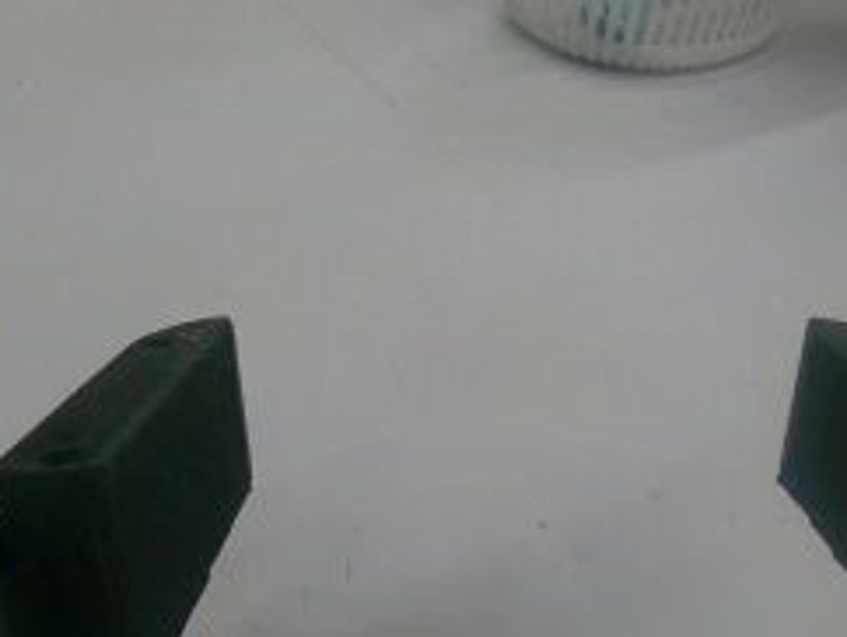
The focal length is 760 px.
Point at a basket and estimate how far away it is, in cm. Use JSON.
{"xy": [631, 33], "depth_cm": 28.9}
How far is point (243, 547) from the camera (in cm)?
15.6
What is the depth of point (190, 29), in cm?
30.0
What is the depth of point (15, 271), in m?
0.204
